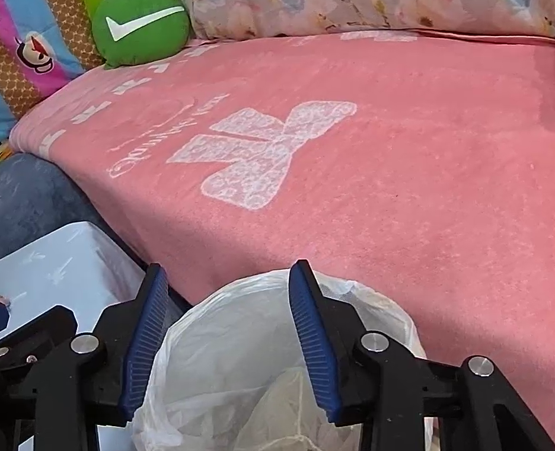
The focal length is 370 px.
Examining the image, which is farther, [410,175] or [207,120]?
[207,120]

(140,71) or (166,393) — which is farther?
(140,71)

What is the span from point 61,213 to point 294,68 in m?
0.645

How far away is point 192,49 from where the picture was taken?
110.4 centimetres

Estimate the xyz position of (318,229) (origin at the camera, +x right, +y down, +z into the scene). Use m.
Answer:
(0.043, 0.005, 0.384)

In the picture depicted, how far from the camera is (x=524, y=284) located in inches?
10.77

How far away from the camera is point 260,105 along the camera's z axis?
2.067 ft

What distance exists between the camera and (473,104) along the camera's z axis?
48.1cm

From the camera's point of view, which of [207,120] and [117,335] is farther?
[207,120]

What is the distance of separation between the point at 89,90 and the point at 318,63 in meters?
0.729

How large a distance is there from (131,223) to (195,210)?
0.206 metres

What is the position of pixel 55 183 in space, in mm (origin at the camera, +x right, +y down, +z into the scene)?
(-530, -92, 764)

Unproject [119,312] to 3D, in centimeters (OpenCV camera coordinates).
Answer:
(-4.2, 2.5, 9.2)

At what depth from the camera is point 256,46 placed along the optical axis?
36.16 inches

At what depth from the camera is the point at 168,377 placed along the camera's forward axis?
31.0cm

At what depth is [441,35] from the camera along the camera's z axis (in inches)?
28.13

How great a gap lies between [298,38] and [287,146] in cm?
56.1

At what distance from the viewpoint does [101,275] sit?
454 millimetres

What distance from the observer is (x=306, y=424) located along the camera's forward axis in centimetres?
39.7

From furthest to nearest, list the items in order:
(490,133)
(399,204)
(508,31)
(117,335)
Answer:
1. (508,31)
2. (490,133)
3. (399,204)
4. (117,335)

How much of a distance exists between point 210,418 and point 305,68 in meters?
0.658

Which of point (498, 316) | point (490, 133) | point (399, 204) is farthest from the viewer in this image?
point (490, 133)

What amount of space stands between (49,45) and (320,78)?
3.037 feet
